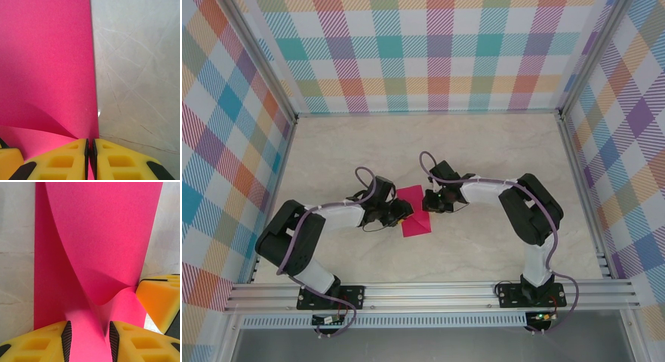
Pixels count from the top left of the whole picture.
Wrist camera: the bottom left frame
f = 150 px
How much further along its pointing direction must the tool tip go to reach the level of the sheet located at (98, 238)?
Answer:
2 centimetres
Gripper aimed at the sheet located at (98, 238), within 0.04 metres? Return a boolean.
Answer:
false
